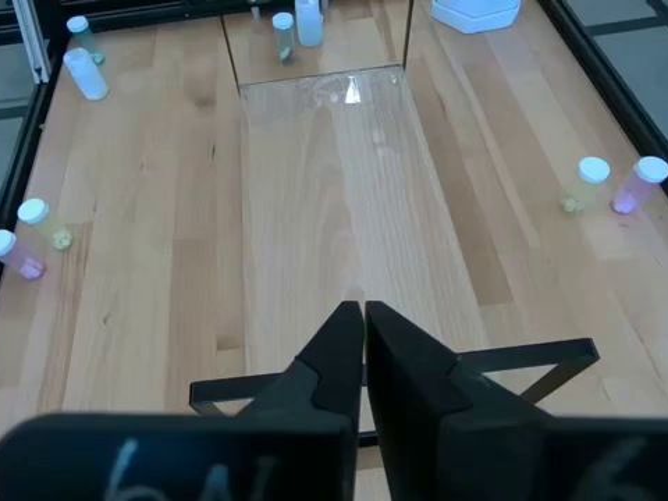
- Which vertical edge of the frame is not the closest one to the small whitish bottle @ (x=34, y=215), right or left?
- right
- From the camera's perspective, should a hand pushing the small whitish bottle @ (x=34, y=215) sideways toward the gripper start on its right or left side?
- left
